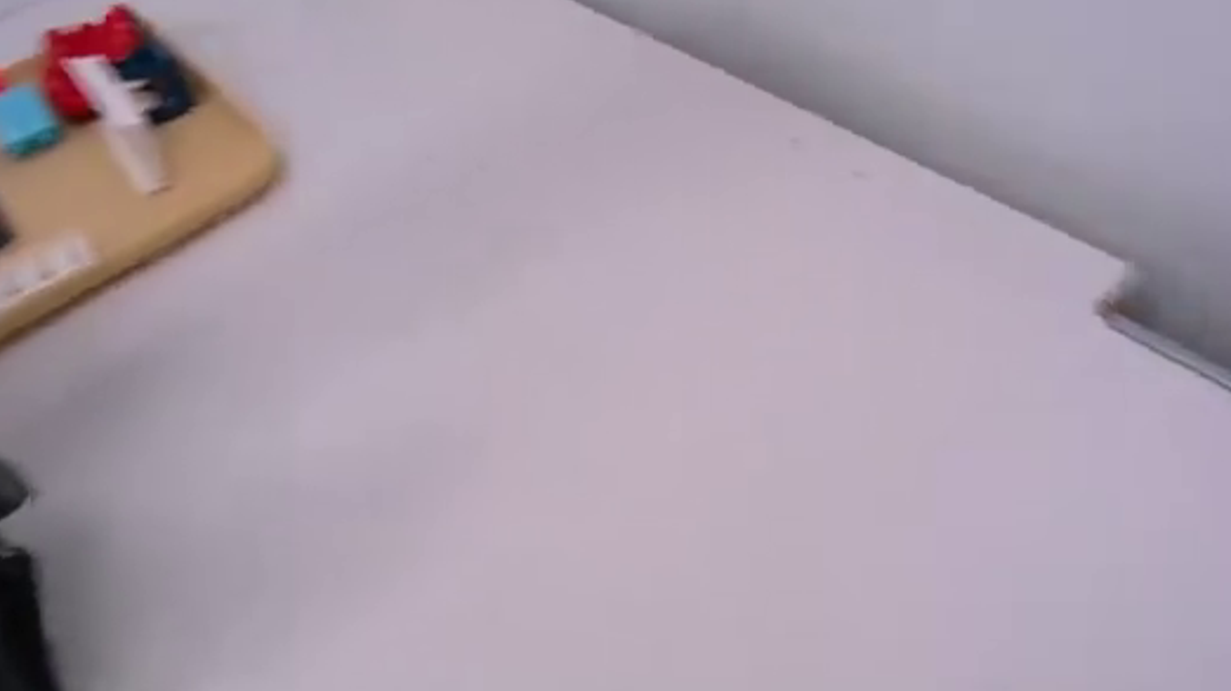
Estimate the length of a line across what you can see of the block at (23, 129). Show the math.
Actual span ≈ 3.9 cm
Edges: (5, 91), (34, 150)
Span in the image = sqrt((34 - 5)^2 + (150 - 91)^2) = 66 px
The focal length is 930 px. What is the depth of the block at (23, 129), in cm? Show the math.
Depth = focal length * actual span / span in the image = 930 * 3.9 / 66 = 55.0 cm
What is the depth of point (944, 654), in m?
0.256
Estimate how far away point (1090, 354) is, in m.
0.309
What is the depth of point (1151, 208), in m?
0.336
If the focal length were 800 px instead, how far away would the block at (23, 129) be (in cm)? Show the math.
Depth = focal length * actual span / span in the image = 800 * 3.9 / 66 = 47.3 cm
